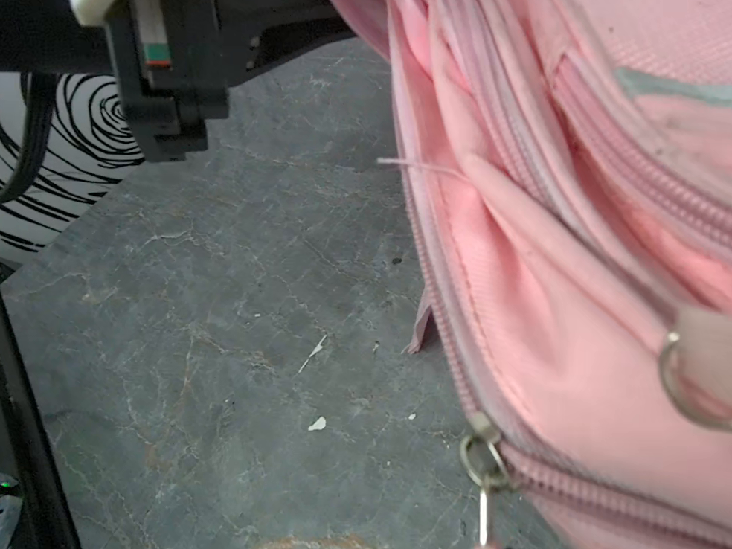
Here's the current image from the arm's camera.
camera to pixel (207, 344) longer than camera to pixel (516, 12)?
=> Yes.
Could you estimate how far pixel (38, 458) is from the camera?
=> 15.0 inches.
Ranking pixel (45, 518) and pixel (509, 82) by distance from the camera, which comes out farther?
=> Pixel (45, 518).
camera to pixel (401, 474) distance pls
=> 9.7 inches.
What's the depth to pixel (159, 272)?
=> 16.9 inches.
